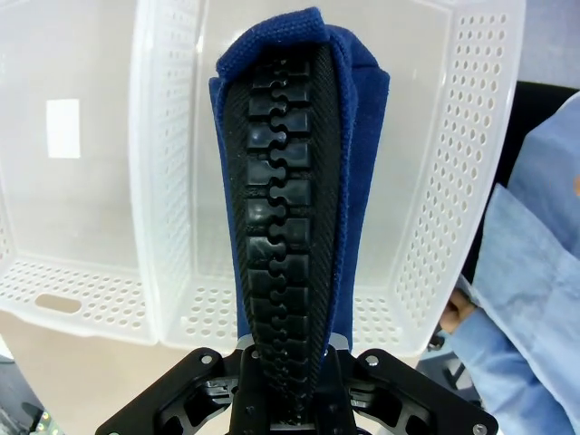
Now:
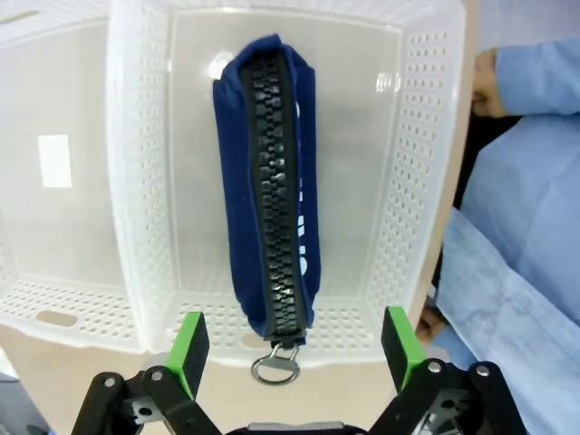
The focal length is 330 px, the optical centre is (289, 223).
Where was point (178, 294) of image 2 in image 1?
[194, 279]
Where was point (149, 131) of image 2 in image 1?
[175, 95]
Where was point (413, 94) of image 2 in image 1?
[463, 76]
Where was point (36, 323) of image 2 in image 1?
[35, 309]
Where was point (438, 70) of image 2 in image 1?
[493, 53]
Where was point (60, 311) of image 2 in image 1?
[61, 295]
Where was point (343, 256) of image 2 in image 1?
[375, 244]
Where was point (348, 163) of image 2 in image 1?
[388, 144]
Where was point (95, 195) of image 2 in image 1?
[106, 167]
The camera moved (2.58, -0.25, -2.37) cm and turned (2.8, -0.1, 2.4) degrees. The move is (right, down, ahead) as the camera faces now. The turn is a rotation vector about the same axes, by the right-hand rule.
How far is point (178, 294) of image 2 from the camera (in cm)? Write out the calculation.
In image 1: (194, 279)
Lens distortion: too large to triangulate
Depth: about 30.6 cm
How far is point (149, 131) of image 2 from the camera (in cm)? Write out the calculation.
In image 1: (175, 95)
Lens distortion: too large to triangulate
Depth: about 22.0 cm
